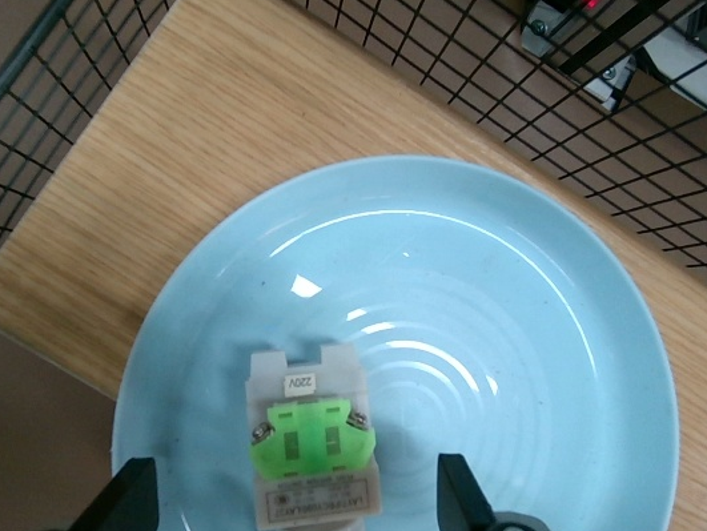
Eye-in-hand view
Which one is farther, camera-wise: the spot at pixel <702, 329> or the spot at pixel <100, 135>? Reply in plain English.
Probably the spot at pixel <702, 329>.
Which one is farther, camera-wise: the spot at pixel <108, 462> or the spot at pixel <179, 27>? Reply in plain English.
Probably the spot at pixel <108, 462>.
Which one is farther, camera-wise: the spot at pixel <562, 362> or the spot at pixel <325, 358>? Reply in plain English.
Probably the spot at pixel <562, 362>.
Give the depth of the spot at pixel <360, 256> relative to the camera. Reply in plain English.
The camera is 180 mm from the spot at pixel <360, 256>.
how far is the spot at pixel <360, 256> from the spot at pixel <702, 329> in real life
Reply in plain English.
137 mm or so.
